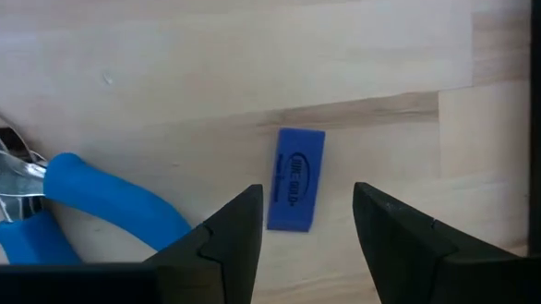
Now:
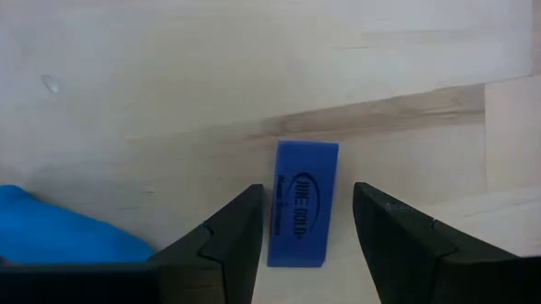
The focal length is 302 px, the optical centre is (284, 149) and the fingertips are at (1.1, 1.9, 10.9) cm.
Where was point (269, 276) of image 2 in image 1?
[267, 238]
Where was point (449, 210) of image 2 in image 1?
[409, 189]
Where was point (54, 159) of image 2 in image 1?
[103, 134]
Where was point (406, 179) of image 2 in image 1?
[377, 162]
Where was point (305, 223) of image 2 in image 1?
[297, 193]
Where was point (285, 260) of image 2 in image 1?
[281, 224]
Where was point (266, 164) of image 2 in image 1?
[268, 146]
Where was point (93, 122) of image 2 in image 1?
[137, 108]
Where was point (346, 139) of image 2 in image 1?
[331, 129]
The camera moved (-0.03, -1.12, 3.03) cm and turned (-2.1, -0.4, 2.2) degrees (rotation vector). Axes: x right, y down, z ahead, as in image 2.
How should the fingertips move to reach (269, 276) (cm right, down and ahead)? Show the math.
Match in image 1: (267, 238)
Lens distortion: small
With the camera's turn undone = (267, 238) rotated by (2.1, 0.4, -2.2) degrees = (272, 227)
Shift in y = 227 - 276 = -49 px
Pixels from centre = 227 - 149 = 78 px
Depth = (focal length * move down - pixels from centre * move ahead) / shift = (302 * (-1.12) - 78 * 3.03) / (-49) = (-338.24 - 236.34) / (-49) = -574.58 / (-49) = 11.7 cm
Right of the camera = (x - centre x) * depth / focal length = (269 - 284) * 11.7 / 302 = -0.6 cm
Down from the camera = (y - centre y) * depth / focal length = (276 - 149) * 11.7 / 302 = 4.9 cm
Offset = (right, down, depth) - fingertips = (-0.6, 4.9, 11.7) - (1.1, 1.9, 10.9) = (-1.7, 3.0, 0.8) cm
Between the fingers? no
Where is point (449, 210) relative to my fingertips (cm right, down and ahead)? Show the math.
Match in image 1: (409, 189)
Lens distortion: small
With the camera's turn undone = (409, 189) rotated by (2.1, 0.4, -2.2) degrees = (412, 173)
Shift in x = 412 - 449 = -37 px
Pixels from centre = 412 - 284 = 128 px
Depth = (focal length * move right - pixels from centre * move ahead) / shift = (302 * (-0.03) - 128 * 3.03) / (-37) = (-9.06 - 387.84) / (-37) = -396.9 / (-37) = 10.7 cm
Right of the camera = (x - centre x) * depth / focal length = (449 - 284) * 10.7 / 302 = 5.8 cm
Down from the camera = (y - centre y) * depth / focal length = (210 - 149) * 10.7 / 302 = 2.2 cm
Offset = (right, down, depth) - fingertips = (5.8, 2.2, 10.7) - (1.1, 1.9, 10.9) = (4.7, 0.3, -0.2) cm
Between the fingers? maybe
